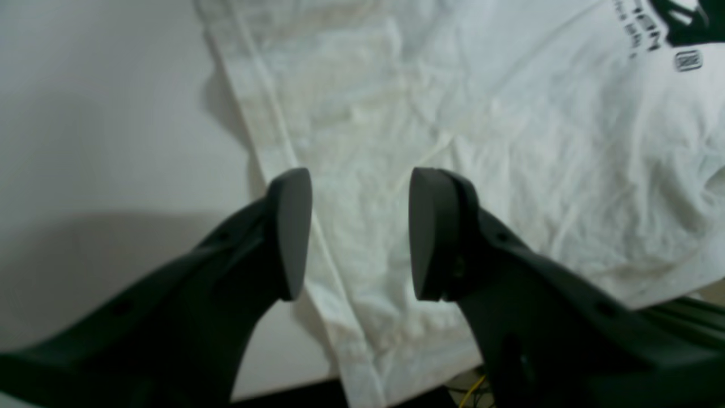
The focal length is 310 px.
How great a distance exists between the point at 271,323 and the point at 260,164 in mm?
116

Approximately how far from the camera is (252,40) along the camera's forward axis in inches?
8.14

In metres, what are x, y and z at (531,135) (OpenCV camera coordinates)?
(0.119, -0.053, 0.225)

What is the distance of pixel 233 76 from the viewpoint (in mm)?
208

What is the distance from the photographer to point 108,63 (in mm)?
205

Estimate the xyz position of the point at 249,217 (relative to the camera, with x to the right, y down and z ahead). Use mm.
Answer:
(-35, 3, 90)

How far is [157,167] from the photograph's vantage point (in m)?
0.211

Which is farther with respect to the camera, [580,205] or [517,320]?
[580,205]

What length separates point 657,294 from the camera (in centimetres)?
23.3

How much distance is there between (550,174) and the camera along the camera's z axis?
0.740ft

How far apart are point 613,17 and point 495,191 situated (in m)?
0.157

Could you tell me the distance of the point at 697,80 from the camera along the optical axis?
0.737ft

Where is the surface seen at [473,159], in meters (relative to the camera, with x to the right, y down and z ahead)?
(0.076, -0.035, 0.223)

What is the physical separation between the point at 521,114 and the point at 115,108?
11.18 inches

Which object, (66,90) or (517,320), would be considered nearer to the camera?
(517,320)

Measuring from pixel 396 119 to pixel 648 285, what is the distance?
0.229 m

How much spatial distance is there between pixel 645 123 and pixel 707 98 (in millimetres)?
53

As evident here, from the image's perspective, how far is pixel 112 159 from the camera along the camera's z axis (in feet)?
0.686

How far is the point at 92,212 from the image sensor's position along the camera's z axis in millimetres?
213

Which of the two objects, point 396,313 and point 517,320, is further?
point 396,313
